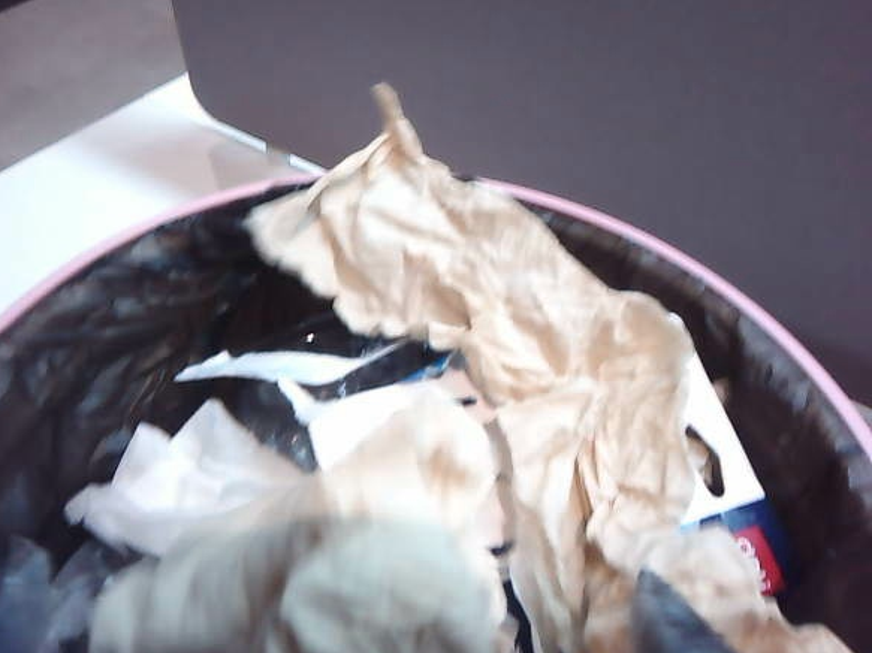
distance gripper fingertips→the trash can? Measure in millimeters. 131 millimetres, roughly.
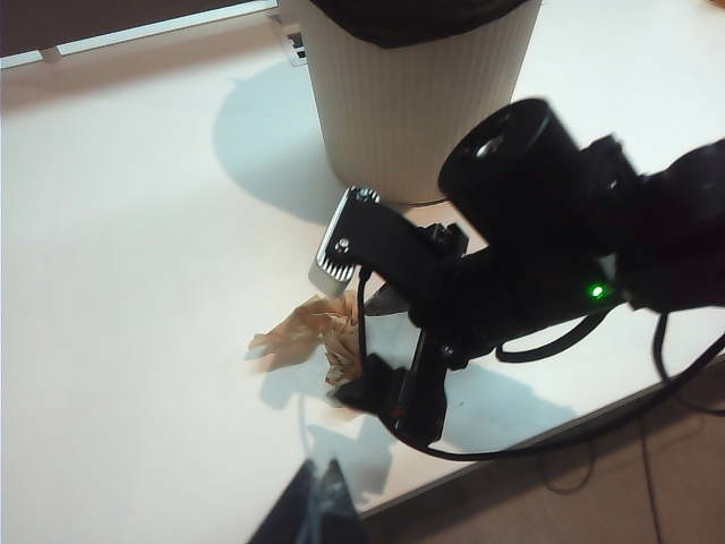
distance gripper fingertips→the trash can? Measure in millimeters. 360 millimetres, roughly.
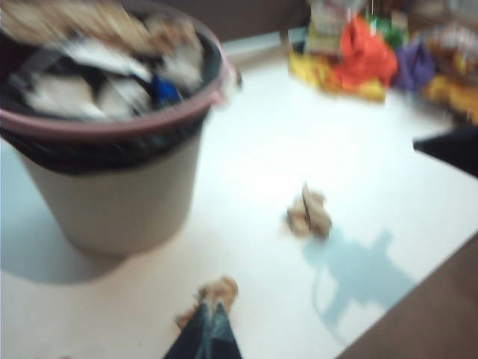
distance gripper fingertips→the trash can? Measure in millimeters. 261 millimetres, roughly.
